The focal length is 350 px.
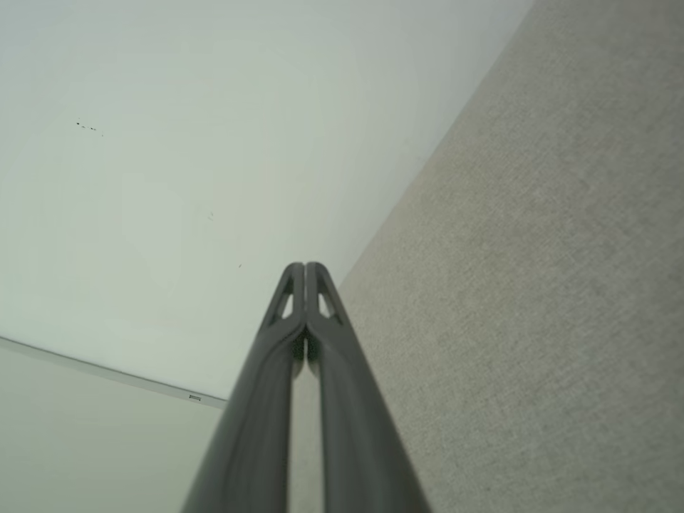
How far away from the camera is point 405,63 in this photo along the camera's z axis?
515mm

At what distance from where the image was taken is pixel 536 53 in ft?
0.937

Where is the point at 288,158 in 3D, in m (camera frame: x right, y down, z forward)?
(-0.094, -0.172, 0.600)

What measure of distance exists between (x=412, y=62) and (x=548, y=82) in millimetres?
303

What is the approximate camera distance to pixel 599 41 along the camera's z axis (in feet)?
0.742

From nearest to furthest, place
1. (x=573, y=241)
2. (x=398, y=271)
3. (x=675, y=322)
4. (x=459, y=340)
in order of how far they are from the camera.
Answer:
(x=675, y=322) < (x=573, y=241) < (x=459, y=340) < (x=398, y=271)

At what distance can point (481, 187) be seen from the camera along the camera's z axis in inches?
11.38

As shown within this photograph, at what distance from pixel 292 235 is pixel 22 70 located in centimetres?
53.9

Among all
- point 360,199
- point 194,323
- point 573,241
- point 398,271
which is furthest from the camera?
point 194,323

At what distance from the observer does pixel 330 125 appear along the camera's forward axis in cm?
56.6

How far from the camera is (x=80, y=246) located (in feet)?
2.311

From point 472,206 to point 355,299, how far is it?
204mm

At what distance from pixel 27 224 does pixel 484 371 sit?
0.896 meters

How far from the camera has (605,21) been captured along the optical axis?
22.7 centimetres

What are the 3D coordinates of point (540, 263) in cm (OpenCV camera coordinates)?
(11.3, 0.4, 21.1)

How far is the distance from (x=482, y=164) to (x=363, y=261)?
216 mm

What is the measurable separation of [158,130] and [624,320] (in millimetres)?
648

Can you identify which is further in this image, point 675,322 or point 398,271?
point 398,271

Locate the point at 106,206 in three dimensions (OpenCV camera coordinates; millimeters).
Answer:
(-477, -102, 651)

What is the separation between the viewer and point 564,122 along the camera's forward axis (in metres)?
0.232

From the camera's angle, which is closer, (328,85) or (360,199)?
(328,85)

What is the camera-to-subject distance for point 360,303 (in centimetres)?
43.0

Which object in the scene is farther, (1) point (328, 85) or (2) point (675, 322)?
(1) point (328, 85)
